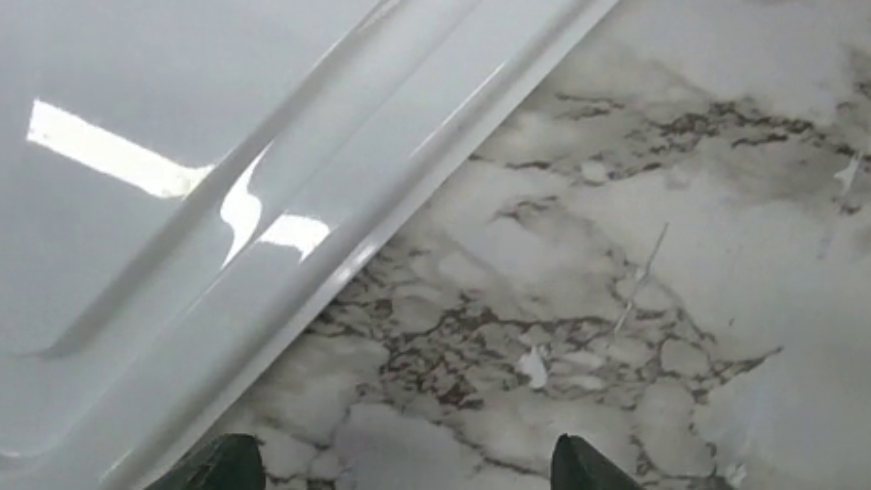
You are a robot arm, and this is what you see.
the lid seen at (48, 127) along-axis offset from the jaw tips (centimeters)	6
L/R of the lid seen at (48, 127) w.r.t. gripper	left
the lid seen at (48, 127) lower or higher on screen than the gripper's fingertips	higher
